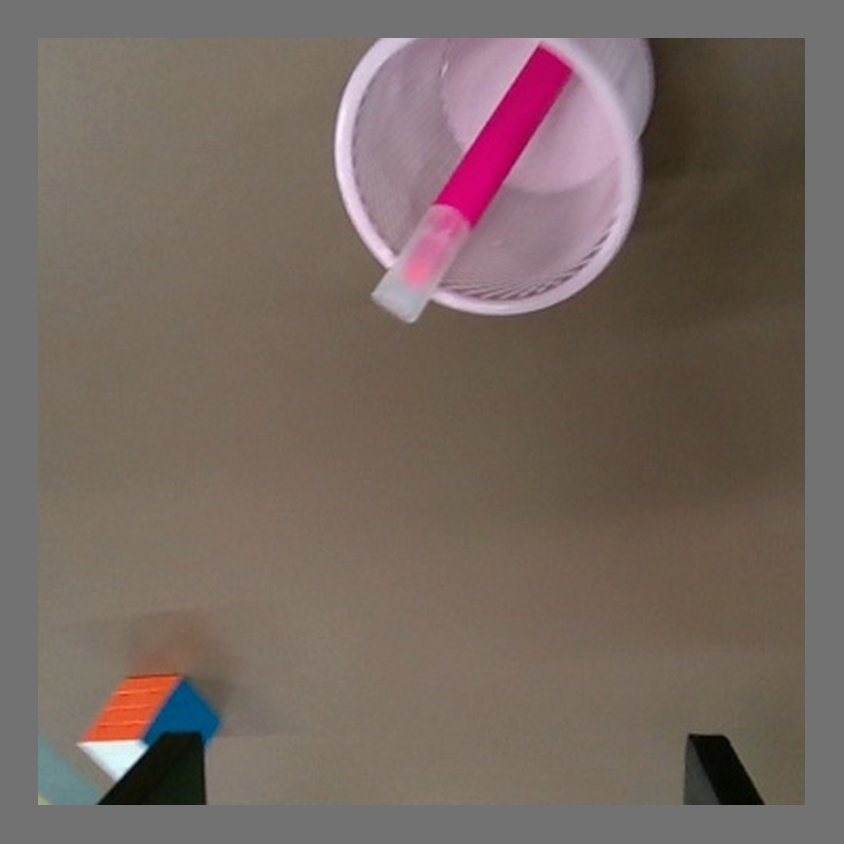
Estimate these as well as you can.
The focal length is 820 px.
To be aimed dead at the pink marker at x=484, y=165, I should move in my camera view up.
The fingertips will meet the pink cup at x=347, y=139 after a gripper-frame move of 34 mm to the left, 144 mm up and 85 mm forward.
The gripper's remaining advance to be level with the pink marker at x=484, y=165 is 106 mm.
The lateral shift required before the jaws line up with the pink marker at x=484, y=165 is 5 mm to the right.
